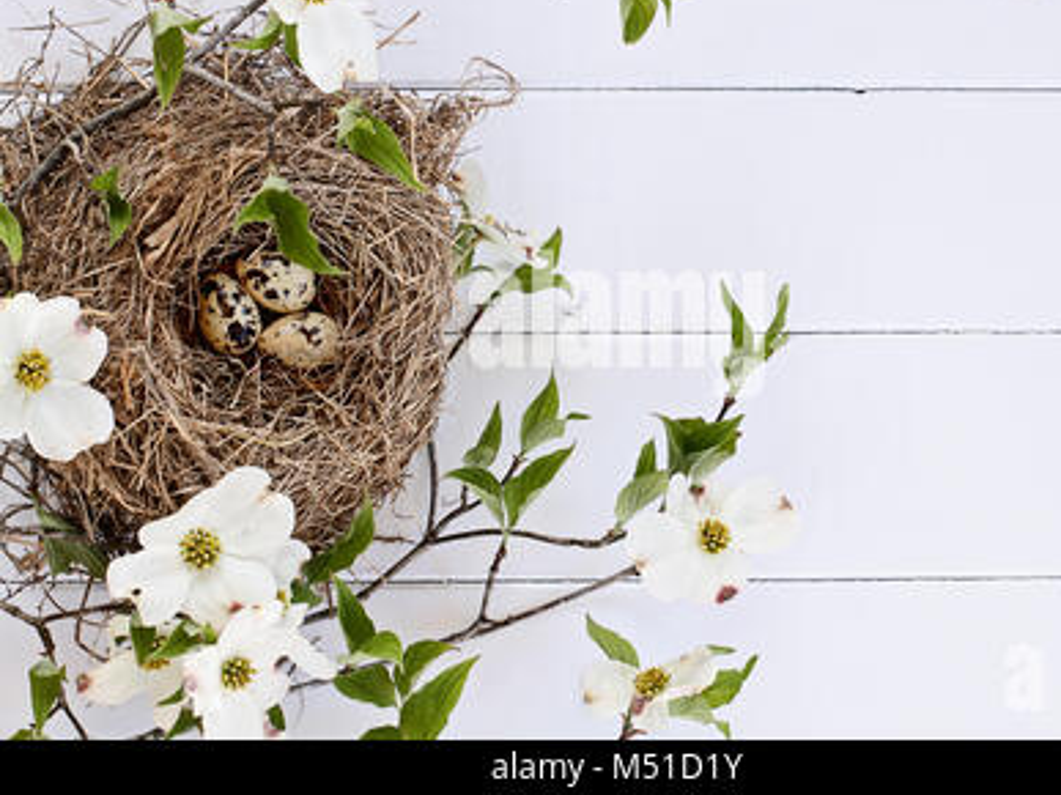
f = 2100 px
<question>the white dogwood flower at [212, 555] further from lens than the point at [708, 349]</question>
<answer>no</answer>
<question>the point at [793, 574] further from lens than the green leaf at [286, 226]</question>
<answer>yes</answer>
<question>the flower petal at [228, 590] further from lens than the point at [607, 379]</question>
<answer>no</answer>
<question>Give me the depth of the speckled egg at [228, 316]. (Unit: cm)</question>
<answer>~83.3 cm</answer>
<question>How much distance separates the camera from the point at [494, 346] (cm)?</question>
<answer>~91.1 cm</answer>
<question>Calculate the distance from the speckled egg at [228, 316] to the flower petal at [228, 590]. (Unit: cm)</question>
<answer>~12.6 cm</answer>
